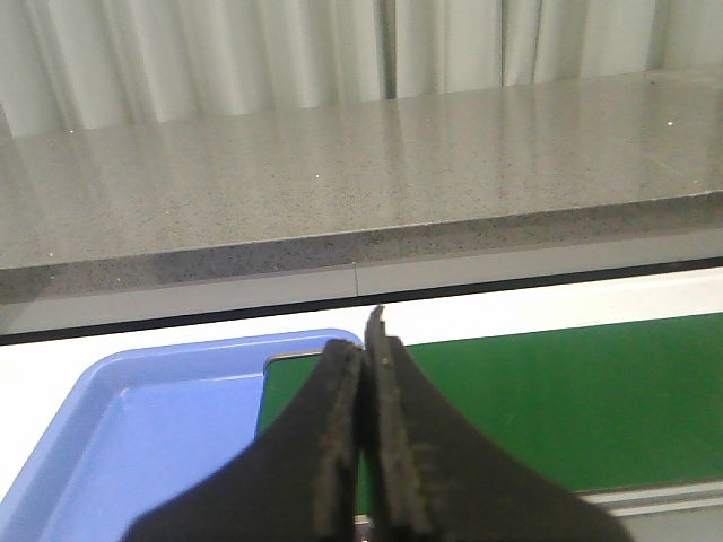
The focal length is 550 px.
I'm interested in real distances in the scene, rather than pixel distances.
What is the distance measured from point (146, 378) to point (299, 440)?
50.5 cm

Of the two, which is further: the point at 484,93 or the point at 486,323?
the point at 484,93

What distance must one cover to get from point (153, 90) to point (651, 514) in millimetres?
1112

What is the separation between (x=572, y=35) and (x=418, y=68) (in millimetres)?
320

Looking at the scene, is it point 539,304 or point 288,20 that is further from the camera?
point 288,20

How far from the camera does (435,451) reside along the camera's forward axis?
7.4cm

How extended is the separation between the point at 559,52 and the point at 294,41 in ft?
1.791

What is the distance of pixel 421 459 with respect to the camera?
0.238ft

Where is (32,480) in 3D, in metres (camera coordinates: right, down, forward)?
(-0.240, 0.170, 0.405)

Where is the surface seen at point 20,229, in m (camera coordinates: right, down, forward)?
(-0.415, -0.020, 0.679)

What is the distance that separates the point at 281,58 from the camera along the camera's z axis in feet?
3.759

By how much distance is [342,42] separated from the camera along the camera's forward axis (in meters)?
1.136

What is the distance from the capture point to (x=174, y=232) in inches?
24.78

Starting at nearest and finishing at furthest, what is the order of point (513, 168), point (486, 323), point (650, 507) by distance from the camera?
point (650, 507) < point (486, 323) < point (513, 168)

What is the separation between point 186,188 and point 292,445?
74.0cm

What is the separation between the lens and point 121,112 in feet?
3.847

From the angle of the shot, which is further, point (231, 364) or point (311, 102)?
point (311, 102)

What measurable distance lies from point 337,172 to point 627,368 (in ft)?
1.578

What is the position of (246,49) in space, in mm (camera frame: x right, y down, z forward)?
(-235, -400, 1132)

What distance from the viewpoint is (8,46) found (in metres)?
1.066

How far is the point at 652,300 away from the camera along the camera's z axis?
0.588 m

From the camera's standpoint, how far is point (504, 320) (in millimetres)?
583

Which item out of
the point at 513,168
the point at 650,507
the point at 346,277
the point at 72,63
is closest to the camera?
the point at 650,507
